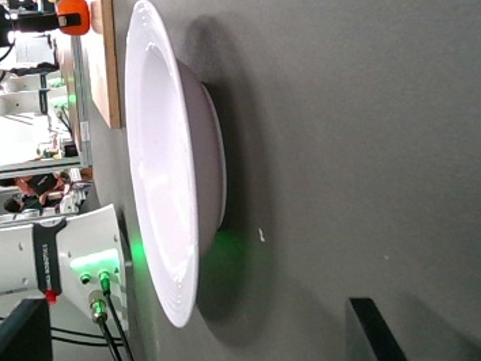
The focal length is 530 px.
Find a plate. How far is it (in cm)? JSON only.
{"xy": [170, 166], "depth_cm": 40.8}
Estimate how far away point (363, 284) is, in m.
0.184
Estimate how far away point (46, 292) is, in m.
0.880
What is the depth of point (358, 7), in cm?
17.3
